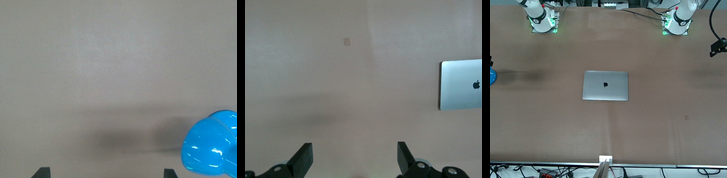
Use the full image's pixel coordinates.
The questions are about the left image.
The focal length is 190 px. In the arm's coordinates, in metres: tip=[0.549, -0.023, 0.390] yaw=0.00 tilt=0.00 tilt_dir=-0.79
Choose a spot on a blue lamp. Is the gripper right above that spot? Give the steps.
Blue lamp: pixel (225, 151)
Going straight down, the gripper lands at: (116, 107)
Offset right in the image: about 0.190 m
Offset up in the image: about -0.045 m
Image right, in the arm's axes = (cos(yaw), sin(yaw)) = (cos(0.00), sin(0.00)) = (1.000, 0.000)
Image up, in the arm's axes = (-sin(yaw), cos(yaw)) = (0.000, 1.000)
Move = offset right * image right + offset up * image up = 0.190 * (1.000, 0.000) + (-0.045) * (0.000, 1.000) = (0.190, -0.045) m
Goal = tip + move = (0.549, -0.023) + (0.190, -0.045) = (0.739, -0.068) m
Length of the move = sqrt(0.190^2 + (-0.045)^2) = 0.195 m
Lined up (within 0.02 m)? 0.195 >= 0.02, so no
